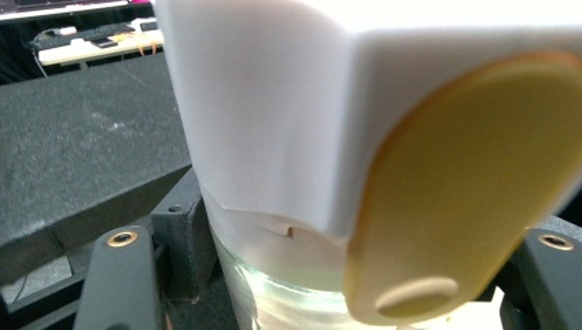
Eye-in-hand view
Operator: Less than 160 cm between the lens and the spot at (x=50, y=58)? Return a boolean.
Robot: true
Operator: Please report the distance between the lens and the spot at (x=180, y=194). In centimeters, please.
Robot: 8.5
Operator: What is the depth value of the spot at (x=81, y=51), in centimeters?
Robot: 119.1
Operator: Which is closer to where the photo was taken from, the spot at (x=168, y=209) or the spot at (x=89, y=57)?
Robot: spot at (x=168, y=209)
